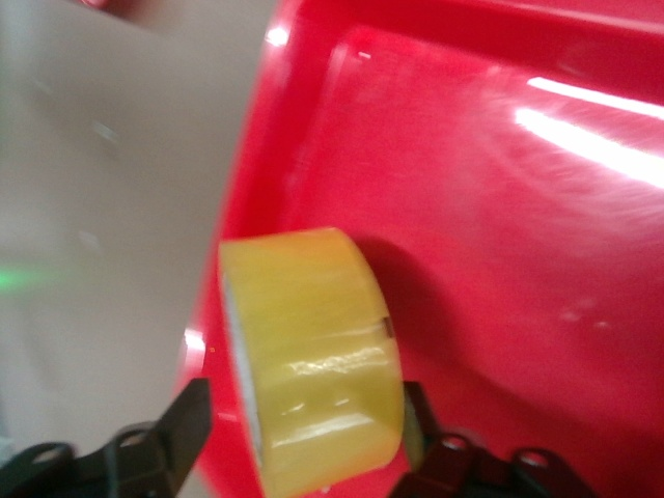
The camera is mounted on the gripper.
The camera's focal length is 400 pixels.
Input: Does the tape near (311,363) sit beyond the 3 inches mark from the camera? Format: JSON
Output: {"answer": true}
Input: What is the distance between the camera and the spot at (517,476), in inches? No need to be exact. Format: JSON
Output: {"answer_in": 4}
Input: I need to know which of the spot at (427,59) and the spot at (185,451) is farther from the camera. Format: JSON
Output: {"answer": "spot at (427,59)"}
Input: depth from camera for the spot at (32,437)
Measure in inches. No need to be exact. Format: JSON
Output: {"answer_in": 27}
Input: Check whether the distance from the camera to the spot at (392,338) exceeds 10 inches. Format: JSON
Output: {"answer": false}
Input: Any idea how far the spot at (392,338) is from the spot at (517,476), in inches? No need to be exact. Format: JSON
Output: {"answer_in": 2}
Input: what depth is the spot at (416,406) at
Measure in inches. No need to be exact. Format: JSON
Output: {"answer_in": 5}
